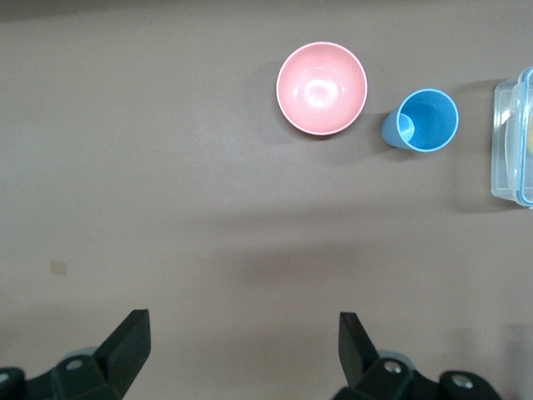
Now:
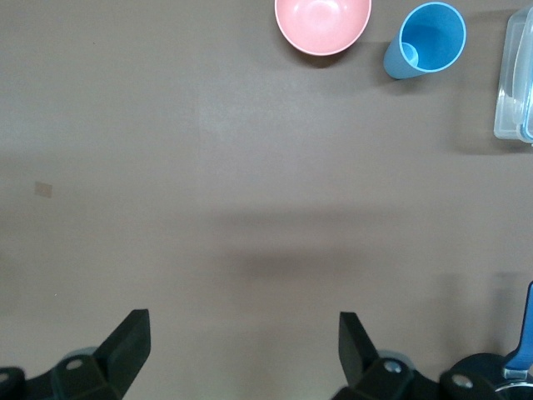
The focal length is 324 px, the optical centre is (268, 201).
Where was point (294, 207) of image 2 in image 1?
[304, 273]
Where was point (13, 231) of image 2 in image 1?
[29, 309]
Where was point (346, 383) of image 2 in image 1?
on the gripper
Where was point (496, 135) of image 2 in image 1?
[494, 194]
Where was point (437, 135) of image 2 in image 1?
[437, 196]
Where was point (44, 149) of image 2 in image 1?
[59, 229]
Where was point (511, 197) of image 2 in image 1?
[513, 251]
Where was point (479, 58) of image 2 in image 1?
[470, 123]
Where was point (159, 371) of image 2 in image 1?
out of view
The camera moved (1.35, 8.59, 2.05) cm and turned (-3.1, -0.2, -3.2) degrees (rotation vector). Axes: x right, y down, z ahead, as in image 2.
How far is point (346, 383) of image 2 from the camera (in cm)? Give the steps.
In image 1: it moves with the camera, so can't triangulate
Depth by eye ≈ 59.5 cm
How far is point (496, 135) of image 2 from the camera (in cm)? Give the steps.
In image 1: (494, 194)
Lens distortion: small
Corrected for the turn = (494, 194) rotated by (3.1, 0.2, 3.2) degrees = (497, 189)
Shift in y = 189 - 135 = 54 px
Pixels from centre = 189 - 201 = -12 px
Depth = (focal length × move down - pixels from centre × move ahead) / shift = (324 × 8.59 - (-12) × 2.05) / 54 = (2783.16 - (-24.6)) / 54 = 2807.76 / 54 = 52.0 cm
